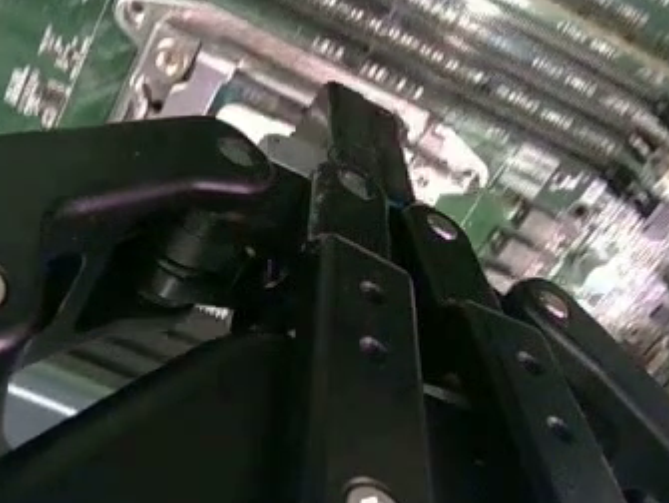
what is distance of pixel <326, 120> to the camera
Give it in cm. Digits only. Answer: 14.3
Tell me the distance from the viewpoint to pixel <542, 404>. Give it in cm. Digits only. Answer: 9.2
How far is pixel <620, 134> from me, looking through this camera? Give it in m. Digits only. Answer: 0.200
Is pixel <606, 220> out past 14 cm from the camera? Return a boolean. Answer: true
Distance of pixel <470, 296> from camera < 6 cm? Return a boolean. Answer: false
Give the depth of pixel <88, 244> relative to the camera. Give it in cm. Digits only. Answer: 9.1
